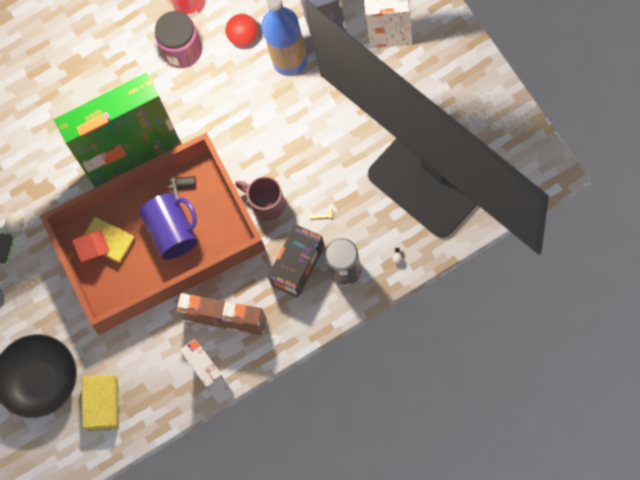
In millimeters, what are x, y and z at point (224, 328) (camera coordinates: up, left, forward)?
(-178, 192, 3489)

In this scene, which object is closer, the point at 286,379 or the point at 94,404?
the point at 94,404

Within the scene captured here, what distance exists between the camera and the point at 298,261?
344.4cm

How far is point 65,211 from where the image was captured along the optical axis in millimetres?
3530

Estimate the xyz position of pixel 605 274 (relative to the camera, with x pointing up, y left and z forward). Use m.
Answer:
(-0.085, -0.701, 4.255)

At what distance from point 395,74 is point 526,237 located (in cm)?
44.5

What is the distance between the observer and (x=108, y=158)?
3.464 m

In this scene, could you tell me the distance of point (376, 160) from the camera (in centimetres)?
355.5

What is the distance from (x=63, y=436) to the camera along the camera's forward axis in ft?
11.335

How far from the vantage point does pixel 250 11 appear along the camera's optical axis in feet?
12.095

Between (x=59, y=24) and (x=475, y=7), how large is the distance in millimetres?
1242

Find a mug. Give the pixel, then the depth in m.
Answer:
(264, 197), 3.559 m

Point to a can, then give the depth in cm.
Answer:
[343,261], 338.2 cm

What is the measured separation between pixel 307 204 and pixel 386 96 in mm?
377

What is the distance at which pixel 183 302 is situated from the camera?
3423 mm

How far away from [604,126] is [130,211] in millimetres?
1379

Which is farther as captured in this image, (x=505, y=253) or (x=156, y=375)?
(x=505, y=253)

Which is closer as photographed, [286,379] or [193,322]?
[193,322]

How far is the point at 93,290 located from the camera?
3534 mm
